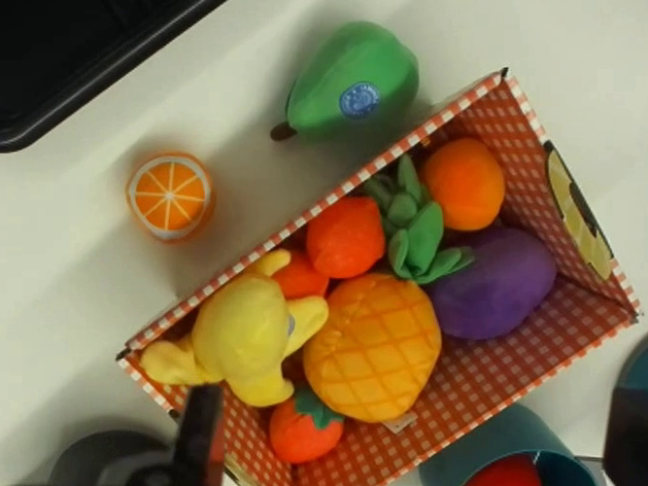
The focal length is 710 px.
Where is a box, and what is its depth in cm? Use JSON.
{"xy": [553, 342], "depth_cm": 44.9}
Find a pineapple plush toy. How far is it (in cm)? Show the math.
Pixel: (372, 349)
Edges: (347, 415), (431, 198)
Size in pixels = √((431 − 347)² + (415 − 198)²) = 233 px
Real size ≈ 14.5 cm
Distance from the camera = focal length × real size / size in pixels = 710 × 14.5 / 233 = 44.2 cm
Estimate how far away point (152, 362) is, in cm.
42.3
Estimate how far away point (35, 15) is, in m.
0.420
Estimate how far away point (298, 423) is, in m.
0.475
